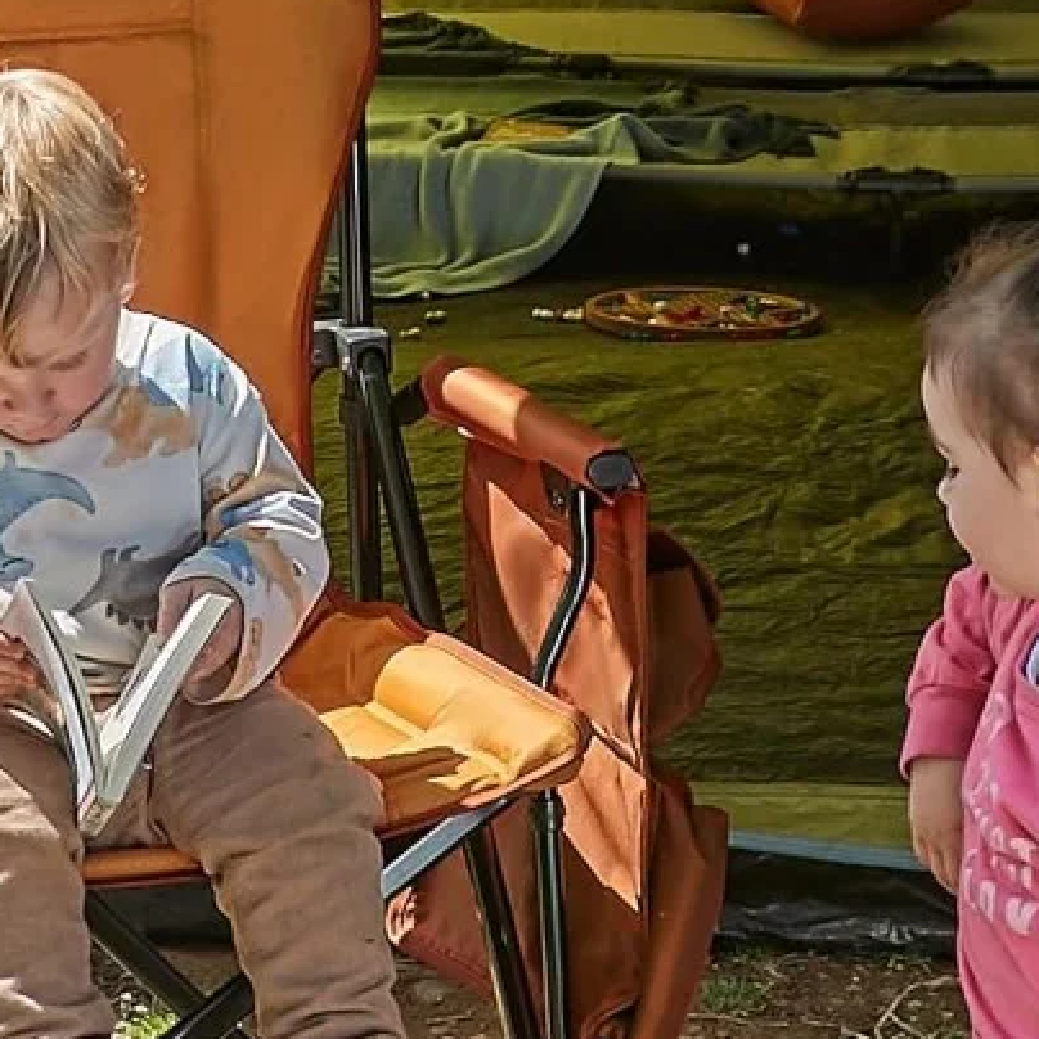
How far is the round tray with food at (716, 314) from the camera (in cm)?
451.2
